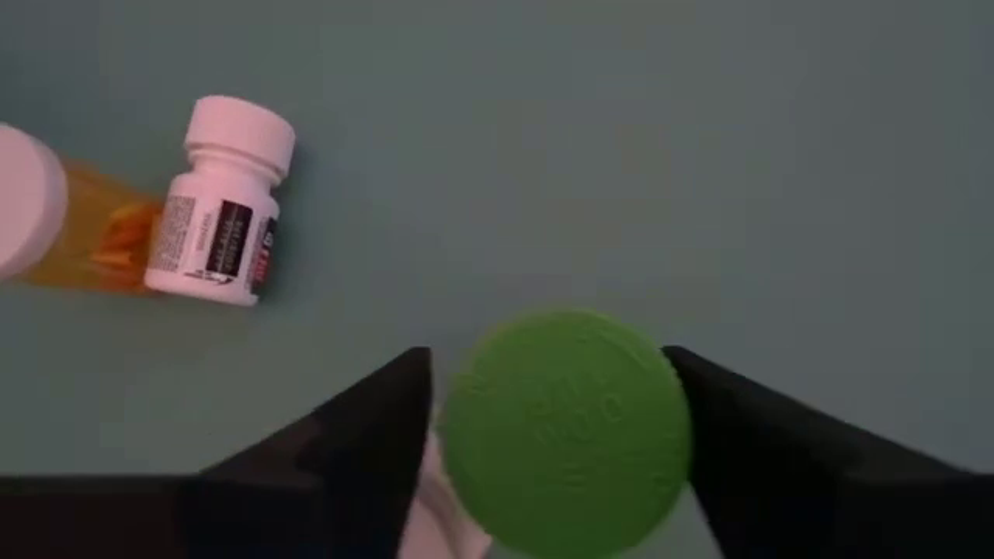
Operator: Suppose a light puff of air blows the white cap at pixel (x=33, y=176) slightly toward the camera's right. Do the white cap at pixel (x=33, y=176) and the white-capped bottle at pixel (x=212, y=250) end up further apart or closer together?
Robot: closer together
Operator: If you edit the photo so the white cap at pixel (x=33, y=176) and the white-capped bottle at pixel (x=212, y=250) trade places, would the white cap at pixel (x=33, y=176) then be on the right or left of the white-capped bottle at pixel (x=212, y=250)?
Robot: right
